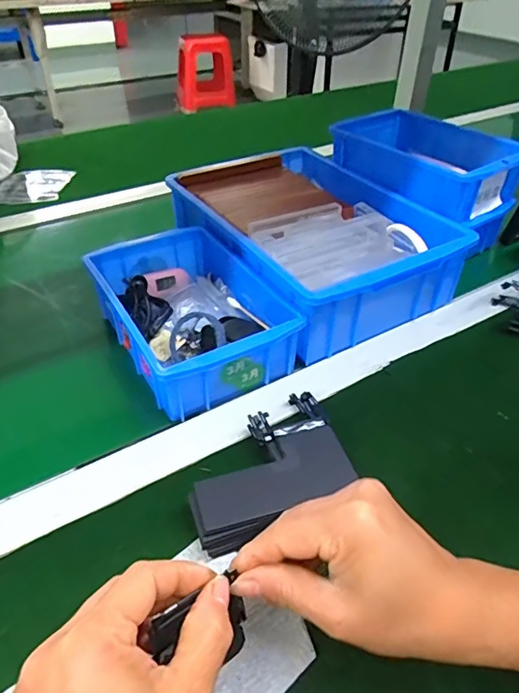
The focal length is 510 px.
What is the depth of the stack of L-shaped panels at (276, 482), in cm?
36.3
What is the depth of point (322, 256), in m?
0.522
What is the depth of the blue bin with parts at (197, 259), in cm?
47.7
